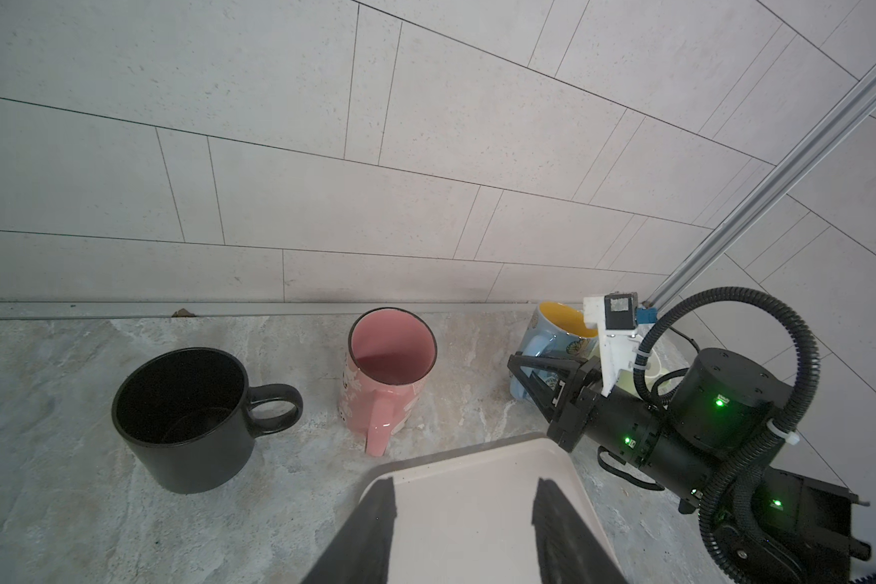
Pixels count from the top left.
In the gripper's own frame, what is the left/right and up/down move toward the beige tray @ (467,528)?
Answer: 0.2 centimetres to the right, 26.3 centimetres down
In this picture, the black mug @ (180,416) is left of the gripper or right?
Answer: left
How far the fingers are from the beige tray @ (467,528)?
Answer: approx. 30.0 centimetres
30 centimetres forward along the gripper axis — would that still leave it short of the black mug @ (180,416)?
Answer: no
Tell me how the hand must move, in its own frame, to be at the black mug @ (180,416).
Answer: 26.2 centimetres to the left, 14.1 centimetres down, 16.8 centimetres forward
